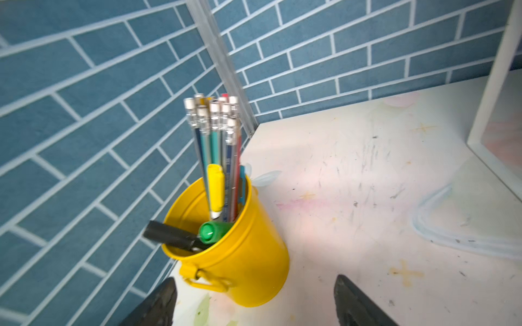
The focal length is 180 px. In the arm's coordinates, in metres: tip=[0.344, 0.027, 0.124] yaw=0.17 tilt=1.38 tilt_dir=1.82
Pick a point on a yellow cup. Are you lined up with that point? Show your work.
Yellow cup: at (254, 254)
Going straight down, the gripper lands: below the image
Offset right in the image ~ -0.019 m
Offset up in the image ~ 0.042 m
Image right, in the arm's axes = (cos(yaw), sin(yaw)) = (cos(0.17), sin(0.17)) = (0.986, 0.169)
Image up, in the arm's axes = (-sin(yaw), cos(yaw)) = (-0.169, 0.986)
Move = offset right * image right + offset up * image up = -0.019 * (0.986, 0.169) + 0.042 * (-0.169, 0.986) = (-0.026, 0.038) m
Goal = tip + move = (0.344, 0.027) + (-0.026, 0.038) = (0.318, 0.065) m
Distance to move = sqrt((-0.026)**2 + 0.038**2) = 0.046 m
Lined up (within 0.02 m)? 0.046 >= 0.02, so no
